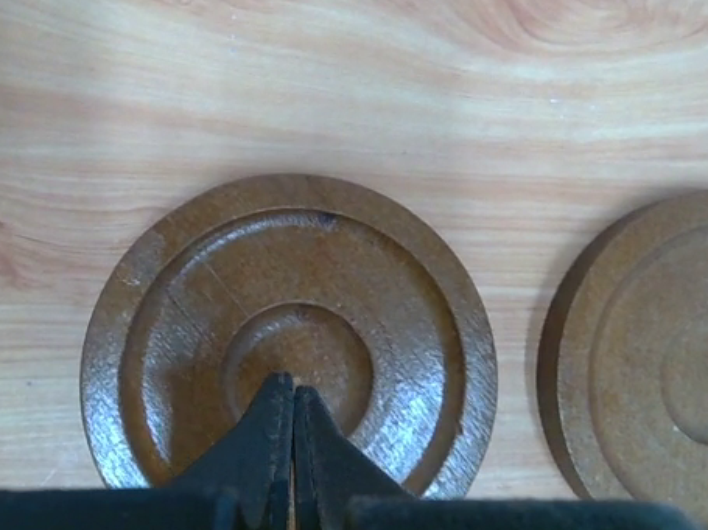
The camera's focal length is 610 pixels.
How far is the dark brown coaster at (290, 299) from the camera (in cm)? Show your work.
Real size ≈ 10.5 cm
Edge pixels: (89, 326), (492, 340)
Size in pixels = √((492 − 89)² + (340 − 326)²) = 403 px
Depth = focal length × real size / size in pixels = 610 × 10.5 / 403 = 15.9 cm
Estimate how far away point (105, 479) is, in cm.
15.5
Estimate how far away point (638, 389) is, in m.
0.173
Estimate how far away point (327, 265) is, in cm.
16.0
